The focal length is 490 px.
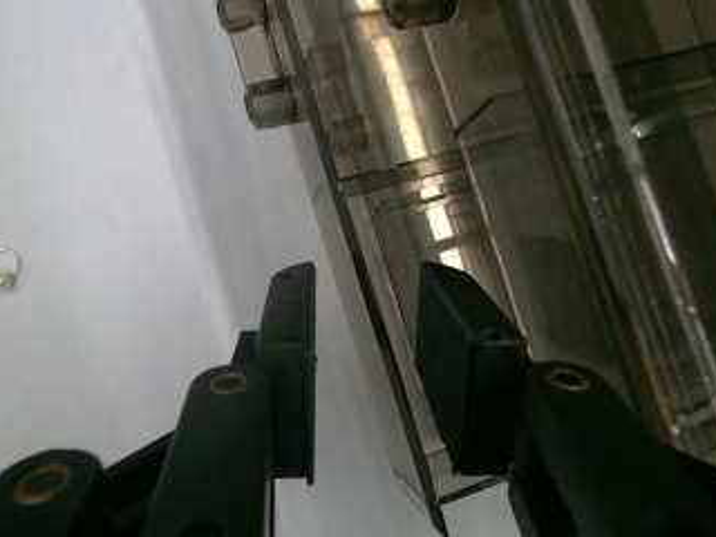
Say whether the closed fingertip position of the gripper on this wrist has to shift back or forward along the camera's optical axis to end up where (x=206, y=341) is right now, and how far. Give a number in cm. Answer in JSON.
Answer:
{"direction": "forward", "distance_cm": 4.5}

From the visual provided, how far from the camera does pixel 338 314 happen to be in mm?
167

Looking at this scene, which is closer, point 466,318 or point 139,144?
point 466,318

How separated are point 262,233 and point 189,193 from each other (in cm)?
2.8

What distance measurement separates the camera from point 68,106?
0.156 m

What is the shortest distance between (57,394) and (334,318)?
92 mm

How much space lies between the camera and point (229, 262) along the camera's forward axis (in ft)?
0.529

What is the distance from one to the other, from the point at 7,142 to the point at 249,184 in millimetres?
80

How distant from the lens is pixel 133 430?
150 mm

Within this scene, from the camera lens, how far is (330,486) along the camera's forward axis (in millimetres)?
160

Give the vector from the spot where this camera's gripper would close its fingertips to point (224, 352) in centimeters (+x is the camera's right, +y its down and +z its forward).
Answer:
(-4.5, 1.9, 4.5)

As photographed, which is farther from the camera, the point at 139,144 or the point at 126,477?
the point at 139,144

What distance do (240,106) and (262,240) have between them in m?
0.048

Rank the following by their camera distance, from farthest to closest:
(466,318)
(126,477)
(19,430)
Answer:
(19,430) → (466,318) → (126,477)

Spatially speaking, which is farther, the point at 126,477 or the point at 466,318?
the point at 466,318

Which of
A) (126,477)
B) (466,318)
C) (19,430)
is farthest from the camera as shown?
(19,430)

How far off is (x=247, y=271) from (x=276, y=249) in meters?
0.012

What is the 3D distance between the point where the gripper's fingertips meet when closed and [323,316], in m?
0.054

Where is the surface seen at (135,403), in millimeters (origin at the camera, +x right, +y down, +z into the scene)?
(-72, 44, 151)

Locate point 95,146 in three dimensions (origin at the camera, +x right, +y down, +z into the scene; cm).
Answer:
(-8.8, -4.1, 15.6)

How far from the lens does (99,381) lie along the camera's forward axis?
0.149 meters

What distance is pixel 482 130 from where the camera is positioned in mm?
94

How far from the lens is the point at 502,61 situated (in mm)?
81

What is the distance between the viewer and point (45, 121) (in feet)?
0.505

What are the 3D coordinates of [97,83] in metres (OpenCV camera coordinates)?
(-0.089, -0.063, 0.159)

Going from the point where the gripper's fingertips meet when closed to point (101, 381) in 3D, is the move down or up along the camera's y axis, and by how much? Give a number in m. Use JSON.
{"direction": "down", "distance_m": 0.028}
